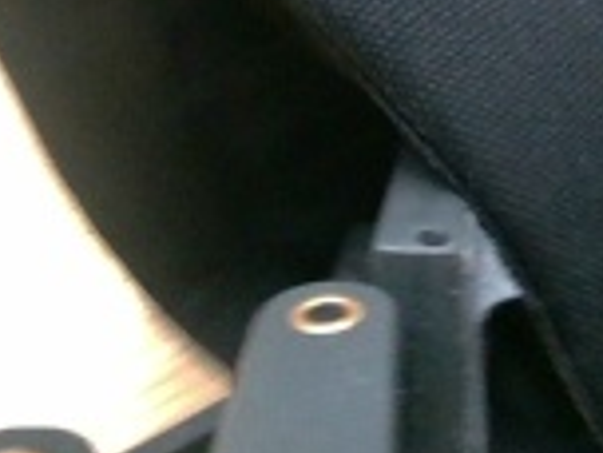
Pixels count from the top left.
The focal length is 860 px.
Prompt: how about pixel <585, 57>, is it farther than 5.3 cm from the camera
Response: Yes.

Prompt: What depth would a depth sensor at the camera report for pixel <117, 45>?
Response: The distance from the camera to pixel <117, 45> comes out to 16.9 cm.

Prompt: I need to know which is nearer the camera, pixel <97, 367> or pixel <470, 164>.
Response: Between pixel <97, 367> and pixel <470, 164>, the one that comes first in depth is pixel <470, 164>.

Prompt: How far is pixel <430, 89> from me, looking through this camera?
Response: In camera coordinates, pixel <430, 89> has a depth of 8.7 cm.

